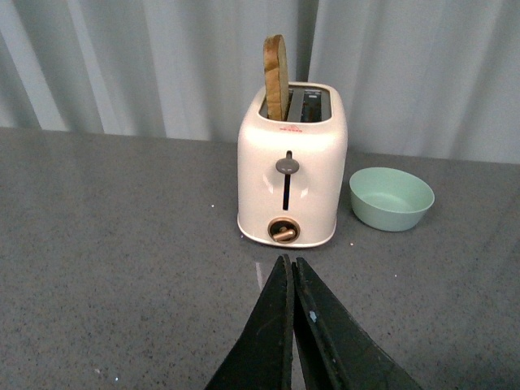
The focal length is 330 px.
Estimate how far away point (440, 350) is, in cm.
31.0
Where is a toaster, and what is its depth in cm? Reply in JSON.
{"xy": [291, 158], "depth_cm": 33.6}
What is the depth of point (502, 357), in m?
0.305
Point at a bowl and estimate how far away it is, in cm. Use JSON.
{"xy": [391, 199], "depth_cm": 52.7}
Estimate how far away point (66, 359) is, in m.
0.300
